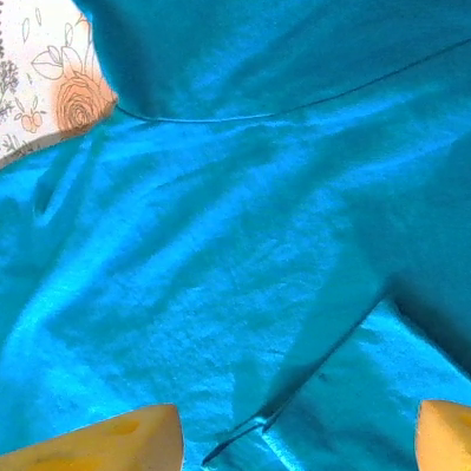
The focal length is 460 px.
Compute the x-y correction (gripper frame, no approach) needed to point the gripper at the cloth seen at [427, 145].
4.5 centimetres to the right; 3.7 centimetres up
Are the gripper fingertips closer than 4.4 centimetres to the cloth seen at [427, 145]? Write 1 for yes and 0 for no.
0
